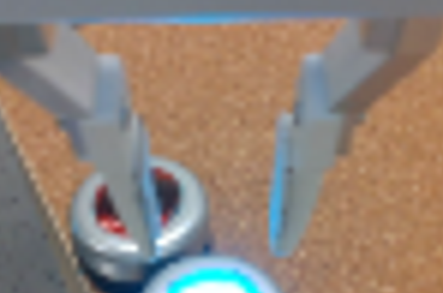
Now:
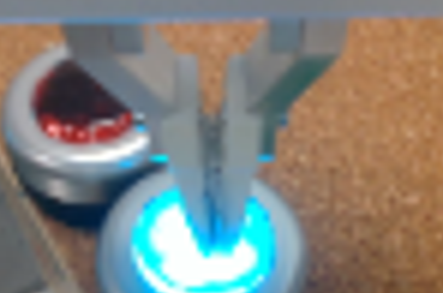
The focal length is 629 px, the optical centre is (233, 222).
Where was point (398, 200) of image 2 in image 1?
[375, 290]
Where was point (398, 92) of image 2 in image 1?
[383, 204]
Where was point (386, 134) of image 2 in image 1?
[371, 237]
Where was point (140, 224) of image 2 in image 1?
out of view
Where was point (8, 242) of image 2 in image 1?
out of view
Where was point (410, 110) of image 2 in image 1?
[392, 219]
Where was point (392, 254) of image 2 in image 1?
out of view
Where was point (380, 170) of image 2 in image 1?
[363, 266]
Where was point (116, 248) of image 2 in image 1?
out of view
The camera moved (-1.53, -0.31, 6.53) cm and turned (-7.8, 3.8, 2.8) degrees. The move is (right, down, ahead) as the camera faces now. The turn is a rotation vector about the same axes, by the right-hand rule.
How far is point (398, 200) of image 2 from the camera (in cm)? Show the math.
In image 1: (375, 290)
Lens distortion: small
Without the rotation = (375, 290) rotated by (7.8, -3.8, -2.8) degrees = (332, 198)
Parallax in x = 332 - 398 = -66 px
Pixels from centre = 332 - 233 = 99 px
Depth = (focal length · move right - pixels from centre · move ahead) / parallax = (629 · (-1.53) - 99 · 6.53) / (-66) = (-962.37 - 646.47) / (-66) = -1608.84 / (-66) = 24.4 cm
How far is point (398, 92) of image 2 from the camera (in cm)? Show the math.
In image 1: (383, 204)
Lens distortion: small
Without the rotation = (383, 204) rotated by (7.8, -3.8, -2.8) degrees = (338, 112)
Parallax in x = 338 - 398 = -60 px
Pixels from centre = 338 - 233 = 105 px
Depth = (focal length · move right - pixels from centre · move ahead) / parallax = (629 · (-1.53) - 105 · 6.53) / (-60) = (-962.37 - 685.65) / (-60) = -1648.02 / (-60) = 27.5 cm
